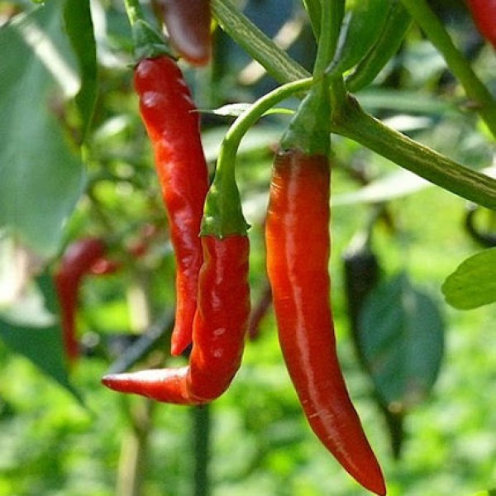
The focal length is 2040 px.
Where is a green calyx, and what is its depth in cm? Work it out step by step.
Position in the image: (311, 122)
Opposite edges: (302, 150), (325, 78)
Apparent span = sqrt((325 - 302)**2 + (150 - 78)**2) = 76 px
Physical span ~ 1.8 cm
Depth = focal length * physical span / apparent span = 2040 * 1.8 / 76 = 48.3 cm
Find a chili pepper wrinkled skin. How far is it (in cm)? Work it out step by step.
Position in the image: (176, 177)
Opposite edges: (164, 55), (188, 343)
Apparent span = sqrt((188 - 164)**2 + (343 - 55)**2) = 289 px
Physical span ~ 7.6 cm
Depth = focal length * physical span / apparent span = 2040 * 7.6 / 289 = 53.6 cm
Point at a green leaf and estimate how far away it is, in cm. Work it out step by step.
Position in the image: (402, 341)
Opposite edges: (395, 277), (407, 407)
Apparent span = sqrt((407 - 395)**2 + (407 - 277)**2) = 131 px
Physical span ~ 5.2 cm
Depth = focal length * physical span / apparent span = 2040 * 5.2 / 131 = 81.0 cm
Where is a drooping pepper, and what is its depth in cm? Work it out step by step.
Position in the image: (312, 286)
Opposite edges: (312, 91), (358, 481)
Apparent span = sqrt((358 - 312)**2 + (481 - 91)**2) = 393 px
Physical span ~ 9.4 cm
Depth = focal length * physical span / apparent span = 2040 * 9.4 / 393 = 48.8 cm
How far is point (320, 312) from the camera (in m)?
0.494
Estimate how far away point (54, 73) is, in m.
0.537
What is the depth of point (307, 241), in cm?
48.9
